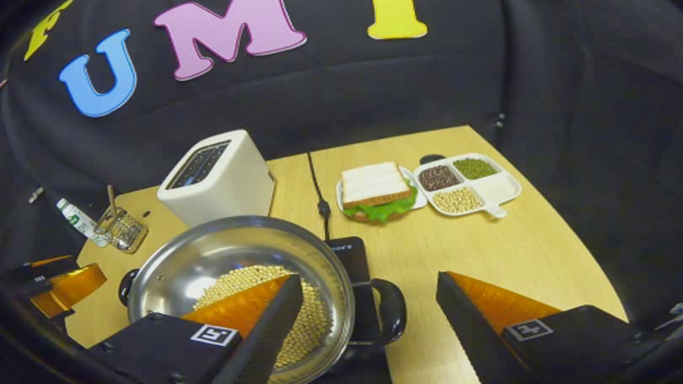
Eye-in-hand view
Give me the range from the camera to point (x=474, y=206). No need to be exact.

Close to 0.34 meters.

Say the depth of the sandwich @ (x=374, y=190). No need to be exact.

Somewhere near 0.36 meters.

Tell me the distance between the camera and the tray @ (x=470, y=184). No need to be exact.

About 0.37 meters from the camera.

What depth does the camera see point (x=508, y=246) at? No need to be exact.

Point (x=508, y=246) sits about 0.28 meters away.

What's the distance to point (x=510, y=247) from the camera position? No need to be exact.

I'd estimate 0.28 meters.

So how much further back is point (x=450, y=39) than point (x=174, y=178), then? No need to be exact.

Roughly 0.17 meters farther from the camera.

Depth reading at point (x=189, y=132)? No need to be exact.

The depth is 0.66 meters.

